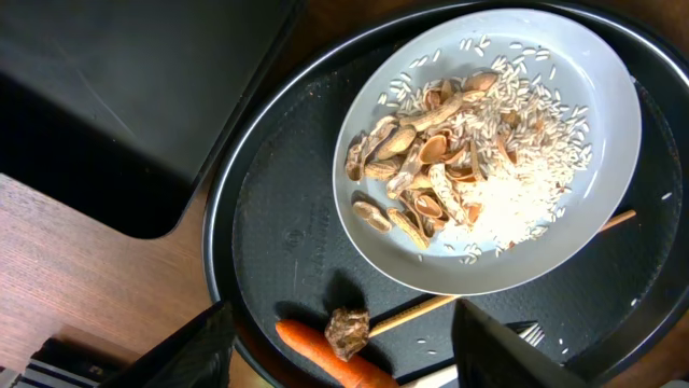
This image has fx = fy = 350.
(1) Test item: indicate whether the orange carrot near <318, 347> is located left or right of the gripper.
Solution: Left, as far as I can tell.
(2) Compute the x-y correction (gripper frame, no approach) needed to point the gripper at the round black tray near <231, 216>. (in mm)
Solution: Move 80 millimetres left and 50 millimetres down.
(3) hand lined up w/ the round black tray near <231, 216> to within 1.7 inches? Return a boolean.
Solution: false
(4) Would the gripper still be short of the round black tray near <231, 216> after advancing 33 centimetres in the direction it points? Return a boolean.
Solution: false
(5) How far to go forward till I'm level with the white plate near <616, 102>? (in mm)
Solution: Looks like 137 millimetres.
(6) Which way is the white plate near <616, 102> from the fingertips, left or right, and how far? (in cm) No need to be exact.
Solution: Just about 16 centimetres right.
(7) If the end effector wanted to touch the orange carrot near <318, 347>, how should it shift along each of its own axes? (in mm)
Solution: You'd move 21 millimetres left, 158 millimetres down and 124 millimetres forward.
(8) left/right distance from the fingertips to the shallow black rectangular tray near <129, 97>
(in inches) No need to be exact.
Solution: My estimate is 5 inches left.
